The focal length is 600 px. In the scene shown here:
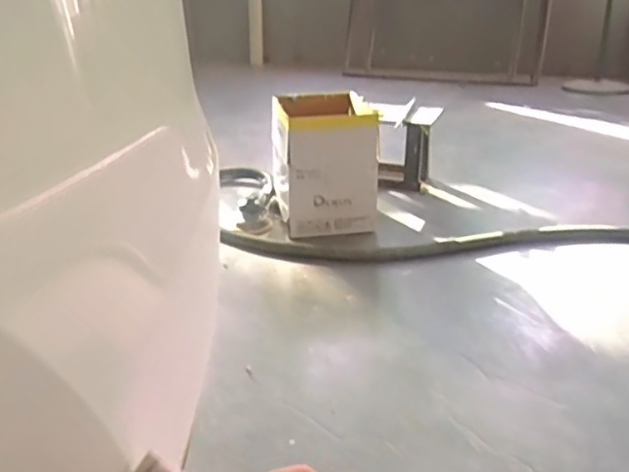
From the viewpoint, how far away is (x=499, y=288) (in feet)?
4.937

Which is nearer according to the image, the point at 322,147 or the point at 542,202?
the point at 322,147

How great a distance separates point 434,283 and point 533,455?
52.8 centimetres

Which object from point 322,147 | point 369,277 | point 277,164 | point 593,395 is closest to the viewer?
point 593,395

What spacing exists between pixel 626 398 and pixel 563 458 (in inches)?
8.76

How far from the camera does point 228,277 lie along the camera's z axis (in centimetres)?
158.0

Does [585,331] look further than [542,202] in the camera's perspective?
No

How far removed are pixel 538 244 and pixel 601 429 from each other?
0.677 meters

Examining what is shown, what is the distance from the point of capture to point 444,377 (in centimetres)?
117.2

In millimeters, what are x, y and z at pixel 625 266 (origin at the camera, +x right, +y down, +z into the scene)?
(789, 77, 1535)

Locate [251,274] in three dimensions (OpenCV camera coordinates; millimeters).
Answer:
(-168, 103, 1612)

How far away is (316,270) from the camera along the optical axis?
1607mm

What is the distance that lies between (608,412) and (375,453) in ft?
1.460

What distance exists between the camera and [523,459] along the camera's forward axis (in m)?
1.030

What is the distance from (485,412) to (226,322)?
1.878 feet

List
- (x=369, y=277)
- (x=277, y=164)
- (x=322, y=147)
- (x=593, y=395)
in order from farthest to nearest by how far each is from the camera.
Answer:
(x=277, y=164)
(x=322, y=147)
(x=369, y=277)
(x=593, y=395)

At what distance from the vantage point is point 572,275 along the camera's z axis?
4.965 ft

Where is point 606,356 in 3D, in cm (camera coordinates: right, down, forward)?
(61.3, 25.1, 126.7)

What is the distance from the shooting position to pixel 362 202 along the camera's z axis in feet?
5.932

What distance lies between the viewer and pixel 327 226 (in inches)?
71.82

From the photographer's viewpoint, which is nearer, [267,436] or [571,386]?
[267,436]

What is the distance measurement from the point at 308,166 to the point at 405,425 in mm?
866

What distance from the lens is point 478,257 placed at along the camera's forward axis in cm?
163.5
